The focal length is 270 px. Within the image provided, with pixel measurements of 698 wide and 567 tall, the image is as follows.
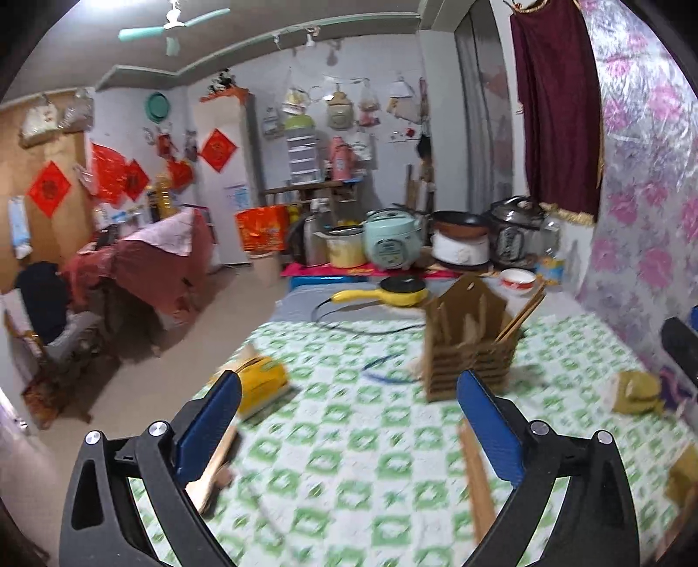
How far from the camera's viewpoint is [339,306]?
2.568 ft

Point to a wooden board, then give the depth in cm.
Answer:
(214, 467), 27.7 cm

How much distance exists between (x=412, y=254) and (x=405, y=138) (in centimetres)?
170.8

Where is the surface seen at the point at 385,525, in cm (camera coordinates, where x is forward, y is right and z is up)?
(22.2, 4.0, -26.1)

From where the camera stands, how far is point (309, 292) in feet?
3.121

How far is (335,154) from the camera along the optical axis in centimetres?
190.6

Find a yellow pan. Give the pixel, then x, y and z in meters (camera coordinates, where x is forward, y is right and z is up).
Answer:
(393, 290), at (0.766, 0.123, 0.018)

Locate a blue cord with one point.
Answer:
(378, 377)

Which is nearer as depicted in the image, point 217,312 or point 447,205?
point 217,312

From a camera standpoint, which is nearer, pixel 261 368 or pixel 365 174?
pixel 261 368

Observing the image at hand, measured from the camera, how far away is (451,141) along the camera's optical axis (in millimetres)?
1882

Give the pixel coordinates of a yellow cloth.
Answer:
(635, 393)

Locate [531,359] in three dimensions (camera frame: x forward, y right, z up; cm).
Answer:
(45.3, 37.2, -12.8)

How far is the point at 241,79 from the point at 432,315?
2938 mm

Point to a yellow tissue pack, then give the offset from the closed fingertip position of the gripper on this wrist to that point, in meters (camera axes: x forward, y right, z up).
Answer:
(262, 384), offset (0.275, -0.143, -0.107)

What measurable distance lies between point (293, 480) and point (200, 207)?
117.63 inches

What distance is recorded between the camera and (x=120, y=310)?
1.556 m

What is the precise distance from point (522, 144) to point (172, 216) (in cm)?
208.1

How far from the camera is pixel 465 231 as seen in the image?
0.854m

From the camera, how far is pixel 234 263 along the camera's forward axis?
101.66 inches

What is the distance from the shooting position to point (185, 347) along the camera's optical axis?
1453 mm

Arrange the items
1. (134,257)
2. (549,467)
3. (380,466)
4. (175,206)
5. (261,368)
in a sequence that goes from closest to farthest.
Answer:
1. (549,467)
2. (380,466)
3. (261,368)
4. (134,257)
5. (175,206)
